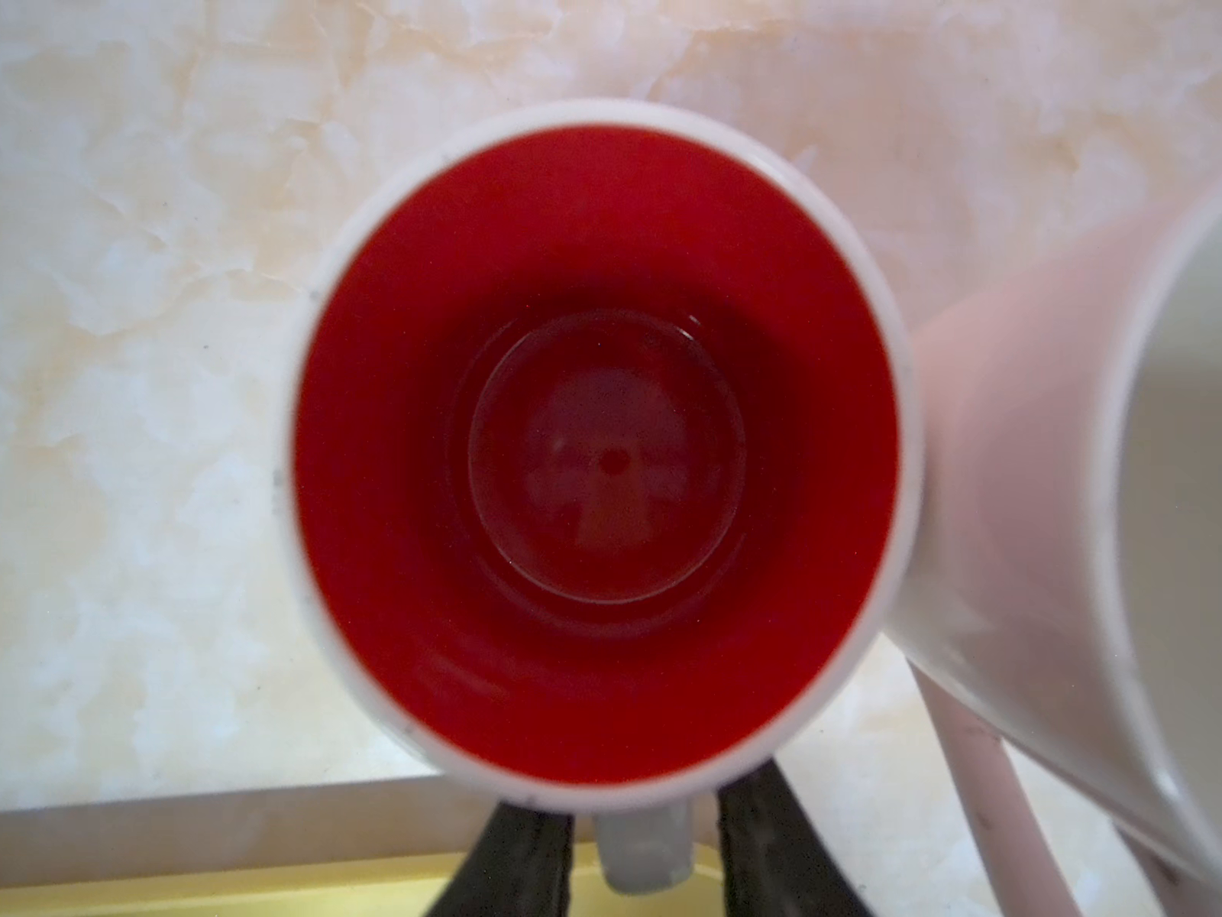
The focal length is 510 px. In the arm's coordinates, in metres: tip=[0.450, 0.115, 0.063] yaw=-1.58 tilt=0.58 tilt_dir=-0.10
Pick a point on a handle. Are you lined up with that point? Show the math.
Handle: pixel (628, 848)
Where the gripper would land: (637, 657)
Gap right in the picture ≈ -0.004 m
Gap up in the picture ≈ -0.008 m
Picture right, in the arm's axes = (cos(yaw), sin(yaw)) = (cos(-1.58), sin(-1.58)) = (-0.009, -1.000)
Picture up, in the arm's axes = (-sin(yaw), cos(yaw)) = (1.000, -0.009)
Move = gap right × picture right + gap up × picture up = -0.004 × (-0.009, -1.000) + (-0.008) × (1.000, -0.009) = (-0.008, 0.004) m
New position = tip + move = (0.450, 0.115) + (-0.008, 0.004) = (0.442, 0.119) m
Length of the move = √((-0.008)² + 0.004²) = 0.009 m
Lined up (within 0.02 m)? 0.009 < 0.02, so yes
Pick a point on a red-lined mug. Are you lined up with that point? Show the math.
Red-lined mug: pixel (598, 479)
Where the gripper would land: (637, 657)
Gap right in the picture ≈ -0.011 m
Gap up in the picture ≈ 0.045 m
Picture right, in the arm's axes = (cos(yaw), sin(yaw)) = (cos(-1.58), sin(-1.58)) = (-0.009, -1.000)
Picture up, in the arm's axes = (-sin(yaw), cos(yaw)) = (1.000, -0.009)
Move = gap right × picture right + gap up × picture up = -0.011 × (-0.009, -1.000) + 0.045 × (1.000, -0.009) = (0.045, 0.011) m
New position = tip + move = (0.450, 0.115) + (0.045, 0.011) = (0.495, 0.126) m
Length of the move = √(0.045² + 0.011²) = 0.046 m
Lined up (within 0.02 m)? 0.046 ≥ 0.02, so no
